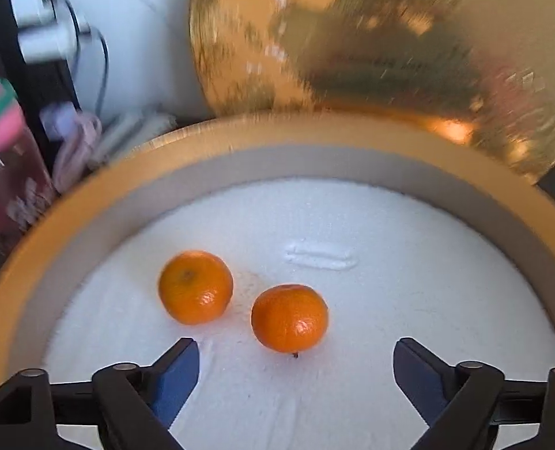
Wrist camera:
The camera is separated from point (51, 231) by 26.2 cm.
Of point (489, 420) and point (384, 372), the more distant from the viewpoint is point (384, 372).
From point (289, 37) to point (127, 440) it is 33.6 cm.
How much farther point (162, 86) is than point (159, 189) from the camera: 17.2 cm.
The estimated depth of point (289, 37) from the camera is 33.5 cm.
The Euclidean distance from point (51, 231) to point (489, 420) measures 27.7 cm.
